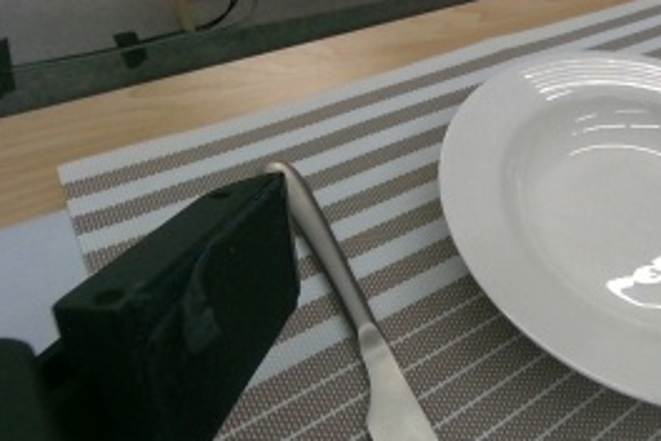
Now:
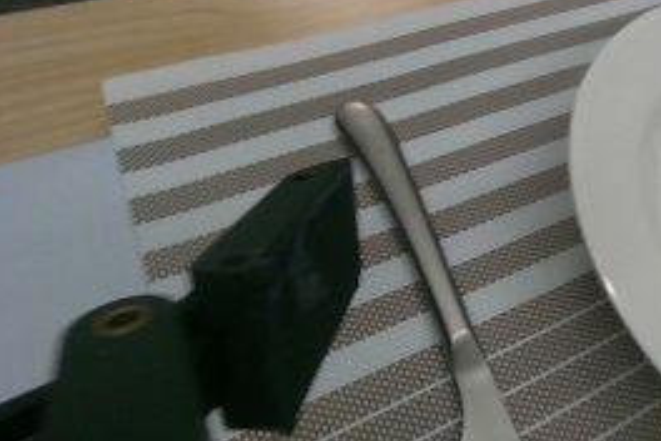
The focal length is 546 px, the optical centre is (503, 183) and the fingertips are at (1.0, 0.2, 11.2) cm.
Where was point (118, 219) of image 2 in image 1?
[76, 270]
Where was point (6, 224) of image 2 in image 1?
out of view
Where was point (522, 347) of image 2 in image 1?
[418, 333]
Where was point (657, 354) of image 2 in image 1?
[527, 327]
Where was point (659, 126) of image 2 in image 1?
[514, 156]
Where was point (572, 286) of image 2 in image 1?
[457, 284]
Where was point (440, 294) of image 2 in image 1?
[349, 301]
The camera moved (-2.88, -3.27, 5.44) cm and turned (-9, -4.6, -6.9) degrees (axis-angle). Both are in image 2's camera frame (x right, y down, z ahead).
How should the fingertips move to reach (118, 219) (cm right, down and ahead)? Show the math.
In image 1: (76, 270)
Lens distortion: small
With the camera's turn undone = (76, 270) rotated by (9, 4.6, 6.9) degrees = (143, 135)
Parallax in y = 135 − 219 = -84 px
Pixels from centre = 135 − 183 = -48 px
Depth = (focal length × move down − pixels from centre × move ahead) ÷ parallax = (546 × (-3.27) − (-48) × 5.44) ÷ (-84) = (-1785.42 − (-261.12)) ÷ (-84) = -1524.3 ÷ (-84) = 18.1 cm
Right of the camera ≈ -12.9 cm
Down from the camera ≈ 1.2 cm
From the fingertips = (right, down, depth) − fingertips = (-12.9, 1.2, 18.1) − (1.0, 0.2, 11.2) = (-13.9, 1.0, 6.9) cm
Between the fingers? no
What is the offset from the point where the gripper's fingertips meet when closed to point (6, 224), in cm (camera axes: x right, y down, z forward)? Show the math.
In image 1: out of view, so can't triangulate
Estimated depth ≈ 17.8 cm
Right of the camera ≈ -16.4 cm
Down from the camera ≈ 1.3 cm
From the fingertips = (right, down, depth) − fingertips = (-16.4, 1.3, 17.8) − (1.0, 0.2, 11.2) = (-17.4, 1.1, 6.6) cm
Between the fingers? no
